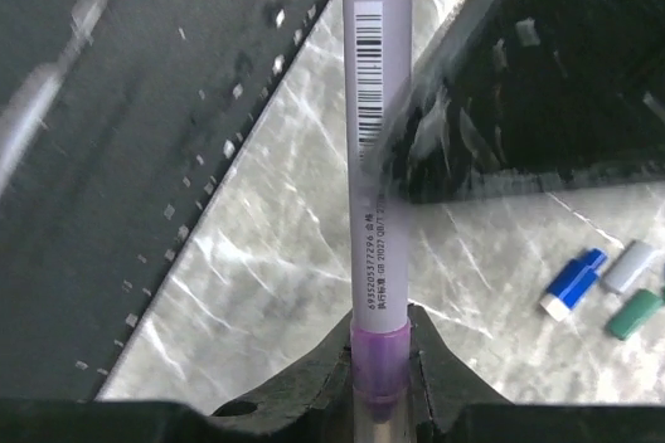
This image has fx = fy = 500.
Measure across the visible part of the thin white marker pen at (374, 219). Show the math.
True size ≈ 1.0 cm
Edges: (350, 219), (407, 219)
Size in pixels = 407 - 350 = 57 px
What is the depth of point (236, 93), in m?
0.19
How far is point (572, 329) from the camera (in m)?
0.27
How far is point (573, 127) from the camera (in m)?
0.07
